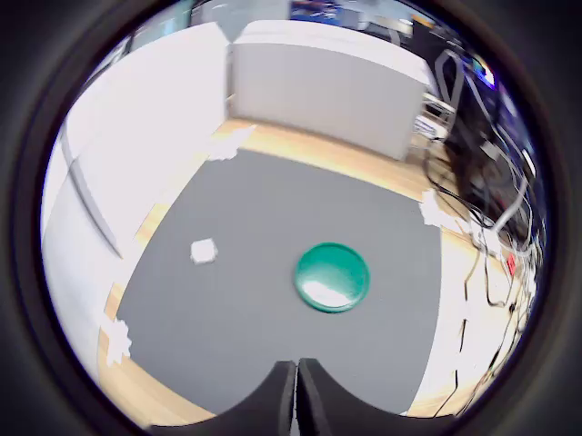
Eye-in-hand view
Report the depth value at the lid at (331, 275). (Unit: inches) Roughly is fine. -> 11 inches from the camera.
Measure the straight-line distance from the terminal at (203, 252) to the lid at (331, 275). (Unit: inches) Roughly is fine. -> It's about 6 inches.
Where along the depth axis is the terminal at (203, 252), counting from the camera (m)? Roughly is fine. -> 0.29 meters, roughly.
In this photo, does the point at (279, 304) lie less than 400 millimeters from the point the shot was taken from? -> Yes.
